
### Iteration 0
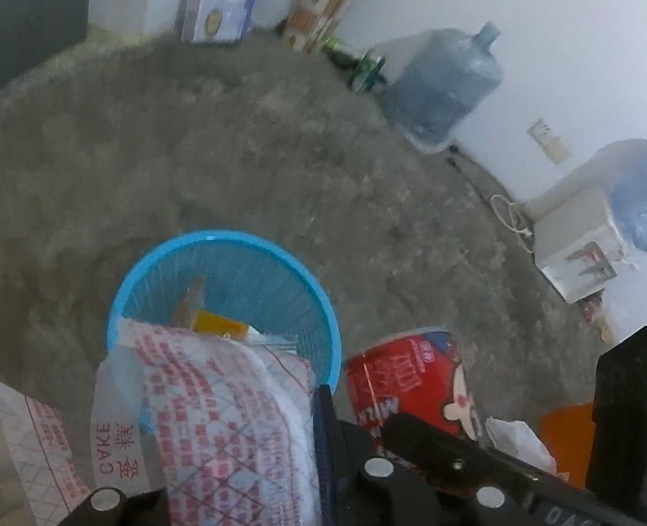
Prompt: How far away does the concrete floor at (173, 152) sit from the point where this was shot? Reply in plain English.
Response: The concrete floor at (173, 152) lies at roughly 680 millimetres from the camera.

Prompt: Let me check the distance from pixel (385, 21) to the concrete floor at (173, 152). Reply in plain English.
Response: As the crow flies, pixel (385, 21) to the concrete floor at (173, 152) is 836 millimetres.


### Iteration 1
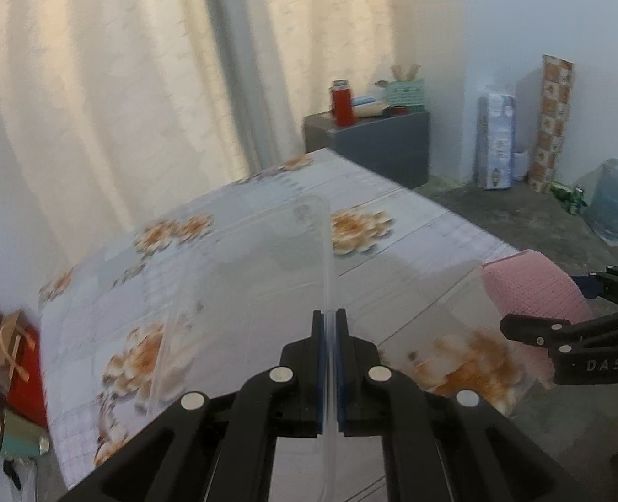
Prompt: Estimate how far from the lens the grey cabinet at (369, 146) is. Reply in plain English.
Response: The distance between the lens and the grey cabinet at (369, 146) is 1017 millimetres.

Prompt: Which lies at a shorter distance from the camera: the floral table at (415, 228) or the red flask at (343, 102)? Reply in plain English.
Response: Between the floral table at (415, 228) and the red flask at (343, 102), the one closer to the camera is the floral table.

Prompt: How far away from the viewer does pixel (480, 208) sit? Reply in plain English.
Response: Along the camera's viewing axis, pixel (480, 208) is 1106 millimetres out.

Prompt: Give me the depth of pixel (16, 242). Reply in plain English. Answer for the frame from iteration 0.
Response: Looking through the camera, pixel (16, 242) is about 449 millimetres away.

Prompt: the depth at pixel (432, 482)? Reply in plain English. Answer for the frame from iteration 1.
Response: The distance between the lens and pixel (432, 482) is 39 millimetres.

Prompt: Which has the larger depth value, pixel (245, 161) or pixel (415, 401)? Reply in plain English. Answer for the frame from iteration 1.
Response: Given pixel (245, 161) and pixel (415, 401), the farther one from the lens is pixel (245, 161).

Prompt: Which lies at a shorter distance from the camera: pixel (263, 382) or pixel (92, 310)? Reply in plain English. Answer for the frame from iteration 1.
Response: Looking at pixel (263, 382) and pixel (92, 310), the camera sits closer to pixel (263, 382).

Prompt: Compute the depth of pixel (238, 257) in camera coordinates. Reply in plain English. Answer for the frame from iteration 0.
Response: The photo places pixel (238, 257) at a depth of 438 millimetres.

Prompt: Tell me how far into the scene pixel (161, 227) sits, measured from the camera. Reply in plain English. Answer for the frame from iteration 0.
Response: Looking through the camera, pixel (161, 227) is about 596 millimetres away.

